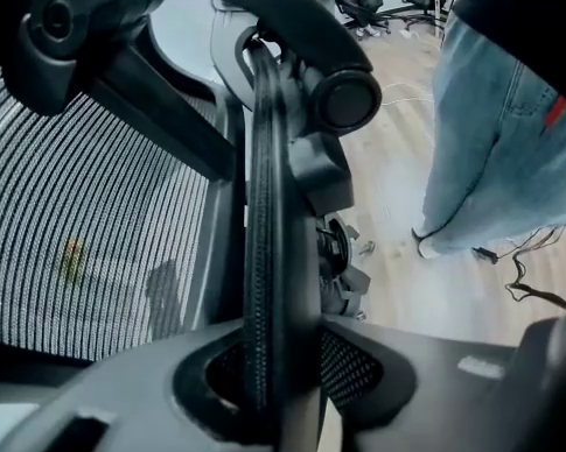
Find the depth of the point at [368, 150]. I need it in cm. The camera is 110.0 centimeters from the point at [368, 150].
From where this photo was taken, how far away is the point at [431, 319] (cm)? Maybe 66.8 centimeters.
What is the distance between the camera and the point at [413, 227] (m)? I'd estimate 0.837 meters.
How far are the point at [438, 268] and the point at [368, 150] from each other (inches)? Estimated: 33.7 inches.
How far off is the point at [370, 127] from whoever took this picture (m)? Maybe 1.136 meters.
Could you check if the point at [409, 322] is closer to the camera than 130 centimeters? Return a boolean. true
